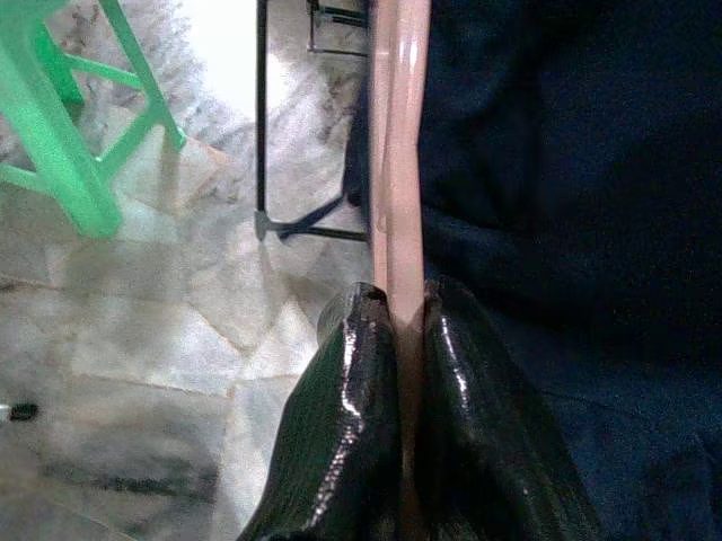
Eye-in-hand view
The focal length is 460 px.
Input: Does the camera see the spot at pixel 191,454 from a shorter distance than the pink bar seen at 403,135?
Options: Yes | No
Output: No
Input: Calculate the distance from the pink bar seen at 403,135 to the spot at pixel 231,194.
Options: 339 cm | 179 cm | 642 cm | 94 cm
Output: 94 cm
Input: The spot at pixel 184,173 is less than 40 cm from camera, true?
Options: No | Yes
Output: No
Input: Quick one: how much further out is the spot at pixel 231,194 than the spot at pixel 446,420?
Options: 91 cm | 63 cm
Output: 91 cm
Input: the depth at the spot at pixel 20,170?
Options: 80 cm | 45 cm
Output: 80 cm
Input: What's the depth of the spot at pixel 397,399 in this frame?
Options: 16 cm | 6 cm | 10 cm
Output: 6 cm
